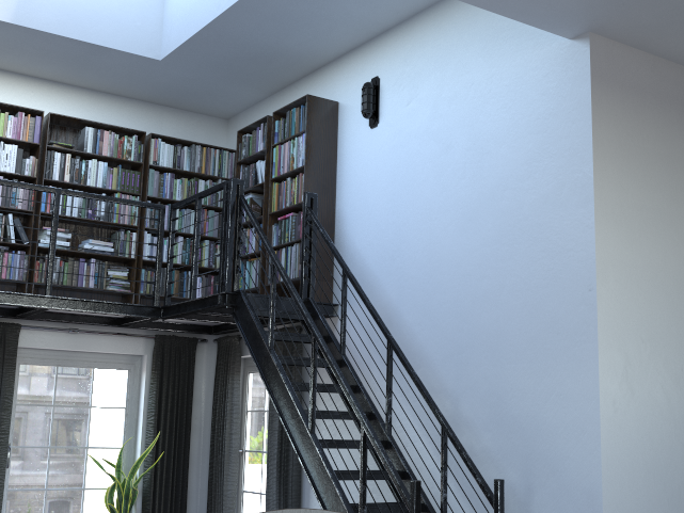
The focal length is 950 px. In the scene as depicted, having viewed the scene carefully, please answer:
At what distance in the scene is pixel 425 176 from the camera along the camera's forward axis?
21.0 ft

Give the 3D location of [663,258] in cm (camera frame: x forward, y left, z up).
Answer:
(536, -183, -1)

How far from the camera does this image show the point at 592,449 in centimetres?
492

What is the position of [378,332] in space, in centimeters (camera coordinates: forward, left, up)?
(666, -26, -53)

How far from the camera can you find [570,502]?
16.4 ft

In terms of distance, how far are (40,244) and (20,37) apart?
1662 mm

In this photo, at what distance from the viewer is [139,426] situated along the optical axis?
330 inches

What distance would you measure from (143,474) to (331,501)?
325 centimetres

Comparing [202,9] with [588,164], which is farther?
[202,9]

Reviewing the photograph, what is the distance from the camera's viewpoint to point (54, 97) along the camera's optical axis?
8298 mm

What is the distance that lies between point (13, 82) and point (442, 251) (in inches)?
167

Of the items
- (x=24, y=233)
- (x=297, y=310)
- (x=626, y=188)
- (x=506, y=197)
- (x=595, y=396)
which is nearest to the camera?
(x=595, y=396)

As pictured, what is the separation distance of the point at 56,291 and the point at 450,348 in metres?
3.76

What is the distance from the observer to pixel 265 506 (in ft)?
26.2

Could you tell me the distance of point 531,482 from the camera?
17.2ft

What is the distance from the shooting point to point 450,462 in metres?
5.84

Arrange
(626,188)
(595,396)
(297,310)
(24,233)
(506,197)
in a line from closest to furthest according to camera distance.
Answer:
(595,396) → (626,188) → (506,197) → (297,310) → (24,233)

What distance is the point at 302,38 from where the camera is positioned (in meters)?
7.22

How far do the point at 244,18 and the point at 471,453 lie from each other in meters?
3.50

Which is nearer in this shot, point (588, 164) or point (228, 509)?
point (588, 164)

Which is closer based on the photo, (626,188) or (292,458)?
(626,188)

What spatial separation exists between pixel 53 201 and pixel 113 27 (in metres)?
1.49

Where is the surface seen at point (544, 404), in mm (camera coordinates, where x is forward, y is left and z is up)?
(5240, -1124, -821)
